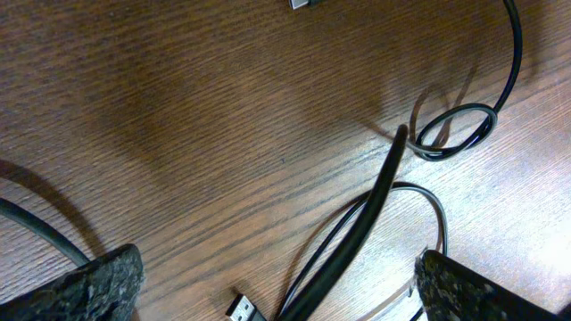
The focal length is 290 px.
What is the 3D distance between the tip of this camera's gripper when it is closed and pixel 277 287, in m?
0.068

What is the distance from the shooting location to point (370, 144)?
5.87 inches

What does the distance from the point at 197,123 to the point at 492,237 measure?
243 millimetres

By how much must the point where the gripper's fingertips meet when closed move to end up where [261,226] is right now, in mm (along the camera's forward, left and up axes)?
(43, 11, 2)

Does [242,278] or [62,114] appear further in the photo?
[242,278]

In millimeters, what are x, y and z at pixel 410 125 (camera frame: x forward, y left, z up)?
(157, -68, 19)

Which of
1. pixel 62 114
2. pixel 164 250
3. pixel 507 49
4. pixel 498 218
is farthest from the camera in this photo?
pixel 498 218

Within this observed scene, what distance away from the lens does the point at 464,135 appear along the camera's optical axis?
0.177 meters

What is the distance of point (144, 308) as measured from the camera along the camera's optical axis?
12.7 centimetres

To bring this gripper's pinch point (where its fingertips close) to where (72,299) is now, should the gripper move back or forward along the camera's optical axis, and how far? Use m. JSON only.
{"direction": "back", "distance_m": 0.031}

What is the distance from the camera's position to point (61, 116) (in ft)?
0.308

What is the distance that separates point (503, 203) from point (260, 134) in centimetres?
20.6

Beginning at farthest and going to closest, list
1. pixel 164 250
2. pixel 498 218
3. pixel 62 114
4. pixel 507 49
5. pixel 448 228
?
pixel 498 218
pixel 448 228
pixel 507 49
pixel 164 250
pixel 62 114

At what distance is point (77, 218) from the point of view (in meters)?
0.105

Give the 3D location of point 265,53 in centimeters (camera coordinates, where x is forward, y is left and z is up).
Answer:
(11.4, 0.8, 4.3)

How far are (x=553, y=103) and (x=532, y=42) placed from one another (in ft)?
0.194

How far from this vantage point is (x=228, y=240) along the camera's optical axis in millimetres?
133

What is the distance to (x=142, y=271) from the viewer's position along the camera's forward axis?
9.7 cm

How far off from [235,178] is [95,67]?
0.064 m

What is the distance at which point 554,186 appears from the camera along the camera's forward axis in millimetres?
243

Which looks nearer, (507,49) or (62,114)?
(62,114)

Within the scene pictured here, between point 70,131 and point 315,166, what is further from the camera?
point 315,166

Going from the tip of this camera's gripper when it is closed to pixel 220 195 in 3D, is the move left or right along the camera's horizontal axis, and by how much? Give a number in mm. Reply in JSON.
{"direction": "left", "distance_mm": 27}

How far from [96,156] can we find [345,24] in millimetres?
111

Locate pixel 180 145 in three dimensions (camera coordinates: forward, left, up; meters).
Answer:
(0.112, 0.041, 0.006)

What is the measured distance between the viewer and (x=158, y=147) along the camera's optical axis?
0.109 metres

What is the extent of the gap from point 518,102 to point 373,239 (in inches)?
5.23
